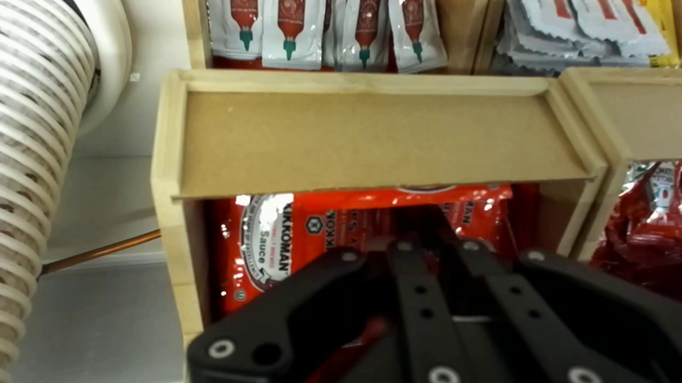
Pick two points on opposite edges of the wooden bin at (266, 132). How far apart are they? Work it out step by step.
True span: about 16.4 cm
Edges: (157, 213), (578, 114)
Span in pixels = sqrt((578 - 157)^2 + (213 - 114)^2) = 432 px
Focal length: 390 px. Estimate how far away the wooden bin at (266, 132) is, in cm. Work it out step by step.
Distance = focal length * true span / span in pixels = 390 * 16.4 / 432 = 14.8 cm
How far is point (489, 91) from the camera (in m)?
0.164
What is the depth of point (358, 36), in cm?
23.9
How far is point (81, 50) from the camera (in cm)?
22.0
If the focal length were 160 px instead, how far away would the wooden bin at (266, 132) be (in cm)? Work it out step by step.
Distance = focal length * true span / span in pixels = 160 * 16.4 / 432 = 6.1 cm
